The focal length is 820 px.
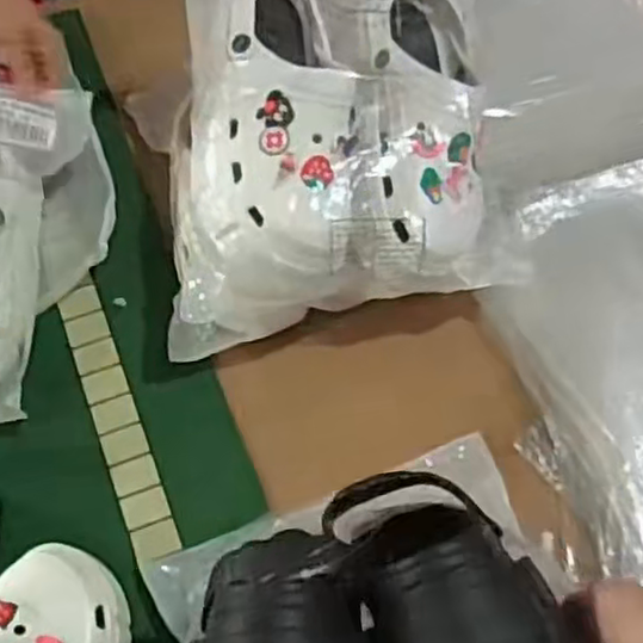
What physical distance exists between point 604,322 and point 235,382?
324 mm

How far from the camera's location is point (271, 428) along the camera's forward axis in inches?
29.07

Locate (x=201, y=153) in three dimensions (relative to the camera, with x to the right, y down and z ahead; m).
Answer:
(-0.097, -0.131, 0.664)

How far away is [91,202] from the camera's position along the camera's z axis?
0.787 meters

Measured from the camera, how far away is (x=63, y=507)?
72.0 centimetres

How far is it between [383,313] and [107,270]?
0.265m

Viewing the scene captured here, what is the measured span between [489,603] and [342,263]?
1.076 ft

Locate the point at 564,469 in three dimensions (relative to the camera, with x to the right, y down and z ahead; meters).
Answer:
(0.204, 0.127, 0.686)

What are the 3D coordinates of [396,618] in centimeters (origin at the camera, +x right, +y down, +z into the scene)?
(3.9, 15.8, 41.9)

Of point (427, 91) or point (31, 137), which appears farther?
point (31, 137)

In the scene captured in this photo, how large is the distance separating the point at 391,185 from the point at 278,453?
0.257m

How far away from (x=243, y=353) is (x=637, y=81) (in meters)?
0.474

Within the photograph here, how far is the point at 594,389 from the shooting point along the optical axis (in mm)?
680

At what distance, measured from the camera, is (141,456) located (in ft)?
2.278

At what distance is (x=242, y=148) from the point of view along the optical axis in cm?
64.2

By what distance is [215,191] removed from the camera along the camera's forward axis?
64.3 cm

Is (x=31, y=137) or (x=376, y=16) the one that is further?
(x=31, y=137)

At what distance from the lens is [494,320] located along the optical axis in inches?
29.23

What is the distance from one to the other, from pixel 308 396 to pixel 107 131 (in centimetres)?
34.9

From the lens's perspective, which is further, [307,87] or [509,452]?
[509,452]

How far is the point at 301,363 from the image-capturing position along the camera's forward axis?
0.755 metres
